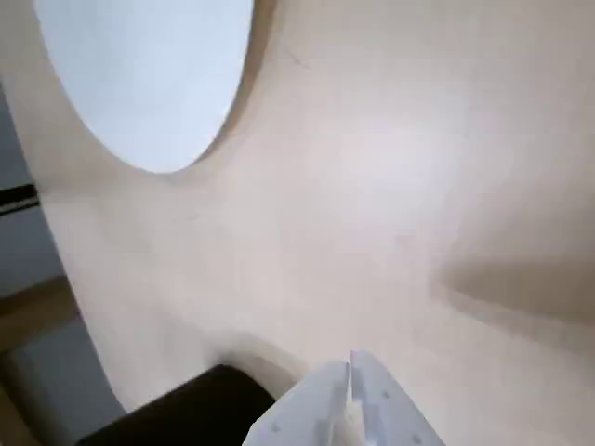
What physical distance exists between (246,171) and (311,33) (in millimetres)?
58

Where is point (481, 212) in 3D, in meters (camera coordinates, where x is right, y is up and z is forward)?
(0.065, 0.010, 0.101)

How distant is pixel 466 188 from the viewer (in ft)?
0.330

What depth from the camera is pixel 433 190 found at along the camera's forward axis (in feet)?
0.347

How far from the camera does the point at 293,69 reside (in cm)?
11.7

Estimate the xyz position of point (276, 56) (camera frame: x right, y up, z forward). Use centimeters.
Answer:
(0.2, 6.9, 11.9)

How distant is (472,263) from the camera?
10.7 centimetres

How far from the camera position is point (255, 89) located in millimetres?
129

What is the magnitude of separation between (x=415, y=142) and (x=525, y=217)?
0.039 metres

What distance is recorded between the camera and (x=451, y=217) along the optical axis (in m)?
0.106

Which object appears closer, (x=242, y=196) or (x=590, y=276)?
(x=590, y=276)

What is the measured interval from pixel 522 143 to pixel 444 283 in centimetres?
5.0

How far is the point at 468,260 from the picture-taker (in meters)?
0.108

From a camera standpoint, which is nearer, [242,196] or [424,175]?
[424,175]

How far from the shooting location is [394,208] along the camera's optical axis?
115mm

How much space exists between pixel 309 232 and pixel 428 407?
92 millimetres
